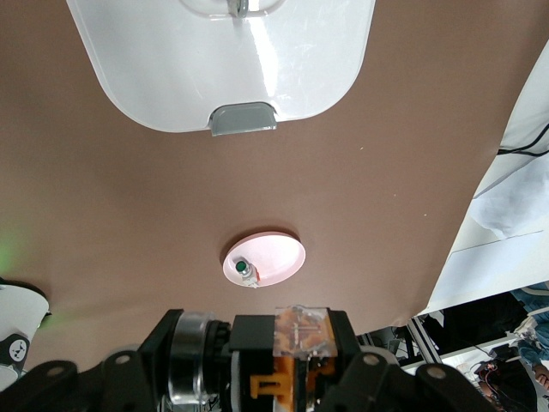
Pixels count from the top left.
With the orange switch near (281,384) as zero, what's the depth of the spot at pixel (89,150) in millimetres? Leave out the unit.
359

Give the depth of the spot at pixel (338,333) relative to the camera. Use millimetres. Leave out the unit.
133

How far back from the lens is the spot at pixel (460,256) in millimetres? Leave out the unit.
966

Which of the spot at pixel (497,118) and the spot at pixel (37,186) is at the greater distance from the camera?
spot at pixel (497,118)

Next, the distance between the orange switch near (281,384) and the spot at pixel (89,150). Use millimetres. Leave out the unit.
473

depth check: the spot at pixel (283,367) vs the spot at pixel (309,28), which is farther
spot at pixel (309,28)

The spot at pixel (37,186) is how far from the spot at pixel (497,118) in millimetres? Leave out the unit.
785

